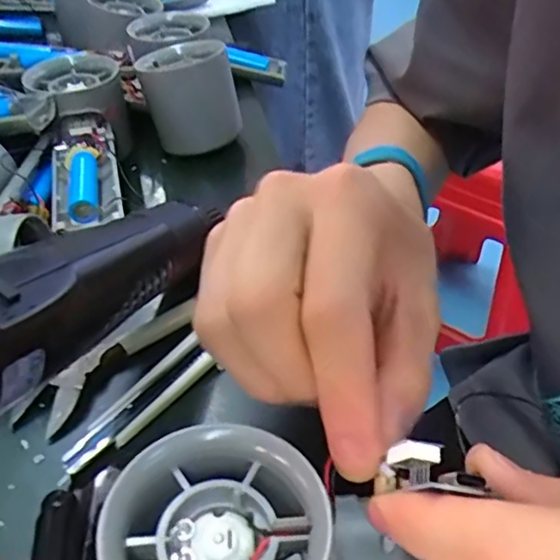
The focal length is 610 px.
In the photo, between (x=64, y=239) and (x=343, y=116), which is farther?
(x=343, y=116)

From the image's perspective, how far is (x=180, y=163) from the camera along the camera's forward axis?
391 mm

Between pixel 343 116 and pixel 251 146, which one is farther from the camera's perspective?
pixel 343 116

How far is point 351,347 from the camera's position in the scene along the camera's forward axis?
0.158 metres

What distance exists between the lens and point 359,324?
159 millimetres

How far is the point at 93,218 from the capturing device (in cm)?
30.8

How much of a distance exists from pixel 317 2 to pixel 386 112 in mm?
451

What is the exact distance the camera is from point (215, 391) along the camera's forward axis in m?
0.259

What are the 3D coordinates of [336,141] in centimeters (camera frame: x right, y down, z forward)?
(8.1, -19.7, 87.5)

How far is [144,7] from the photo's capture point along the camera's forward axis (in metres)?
0.481

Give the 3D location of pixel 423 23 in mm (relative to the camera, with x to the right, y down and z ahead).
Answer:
(77, -137, 330)

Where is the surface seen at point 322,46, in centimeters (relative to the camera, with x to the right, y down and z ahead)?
(5.4, -29.8, 78.9)

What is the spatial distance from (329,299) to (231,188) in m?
0.268

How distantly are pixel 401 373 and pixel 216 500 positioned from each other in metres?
0.062

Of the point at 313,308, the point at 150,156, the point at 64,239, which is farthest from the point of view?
the point at 150,156

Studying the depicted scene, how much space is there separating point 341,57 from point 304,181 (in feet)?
2.246

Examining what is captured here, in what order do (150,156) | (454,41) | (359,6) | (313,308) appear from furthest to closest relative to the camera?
1. (359,6)
2. (150,156)
3. (454,41)
4. (313,308)

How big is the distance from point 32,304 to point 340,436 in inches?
3.51

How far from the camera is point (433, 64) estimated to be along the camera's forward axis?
12.98 inches

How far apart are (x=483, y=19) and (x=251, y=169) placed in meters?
0.179

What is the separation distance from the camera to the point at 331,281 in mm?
162

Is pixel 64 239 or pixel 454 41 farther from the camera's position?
pixel 454 41

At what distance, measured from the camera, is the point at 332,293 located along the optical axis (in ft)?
0.523
